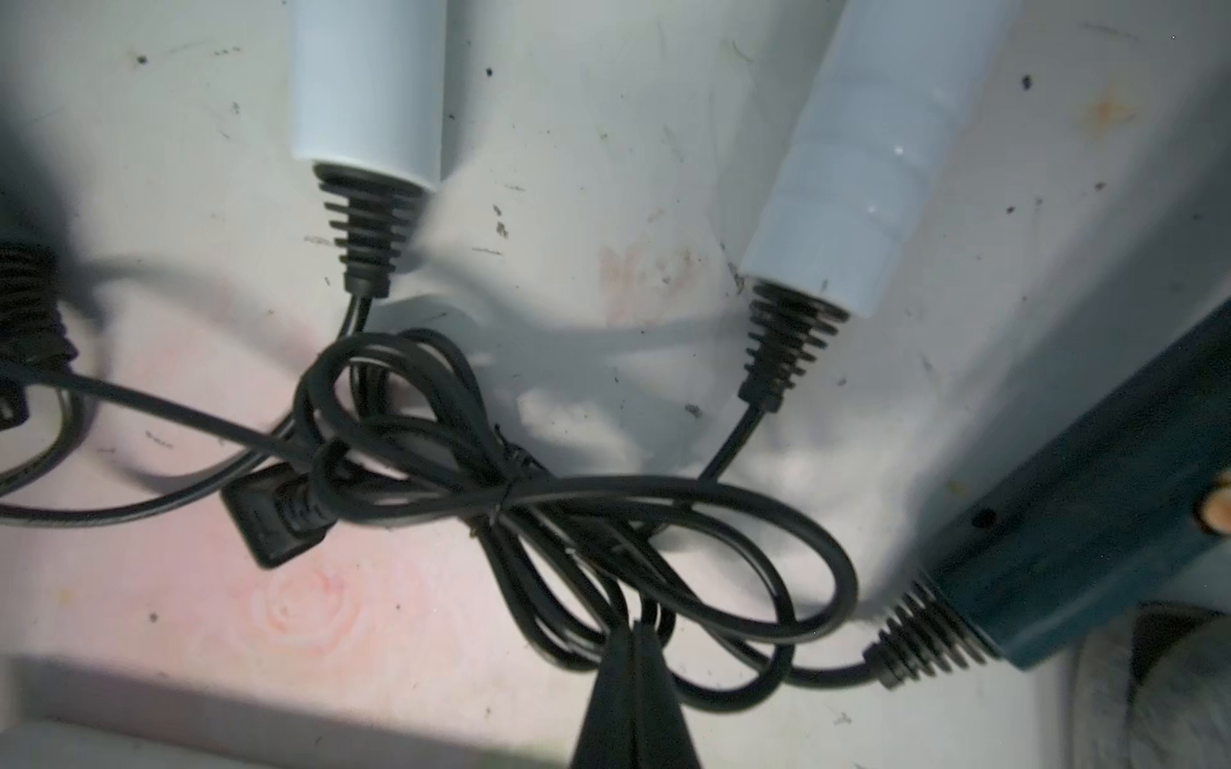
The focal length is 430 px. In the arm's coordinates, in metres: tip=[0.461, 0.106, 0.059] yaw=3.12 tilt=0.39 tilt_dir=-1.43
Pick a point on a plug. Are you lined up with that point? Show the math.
Plug: pixel (274, 520)
Where the gripper would land: (627, 599)
Offset right in the image ≈ -0.101 m
Offset up in the image ≈ 0.015 m
Image right, in the arm's axes = (cos(yaw), sin(yaw)) = (cos(3.12), sin(3.12)) = (-1.000, 0.022)
Image up, in the arm's axes = (-sin(yaw), cos(yaw)) = (-0.022, -1.000)
Move = offset right × image right + offset up × image up = -0.101 × (-1.000, 0.022) + 0.015 × (-0.022, -1.000) = (0.101, -0.017) m
Target = tip + move = (0.461, 0.106) + (0.101, -0.017) = (0.562, 0.089) m
Length of the move = √(0.101² + (-0.017)²) = 0.102 m
Lined up (within 0.02 m)? 0.102 ≥ 0.02, so no
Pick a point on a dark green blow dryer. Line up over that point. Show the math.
Dark green blow dryer: pixel (1080, 533)
Where the gripper would land: (627, 599)
Offset right in the image ≈ 0.107 m
Offset up in the image ≈ 0.021 m
Image right, in the arm's axes = (cos(yaw), sin(yaw)) = (cos(3.12), sin(3.12)) = (-1.000, 0.022)
Image up, in the arm's axes = (-sin(yaw), cos(yaw)) = (-0.022, -1.000)
Move = offset right × image right + offset up × image up = 0.107 × (-1.000, 0.022) + 0.021 × (-0.022, -1.000) = (-0.107, -0.019) m
Target = tip + move = (0.461, 0.106) + (-0.107, -0.019) = (0.354, 0.087) m
Length of the move = √((-0.107)² + (-0.019)²) = 0.109 m
Lined up before moving (within 0.02 m)? 0.109 ≥ 0.02, so no
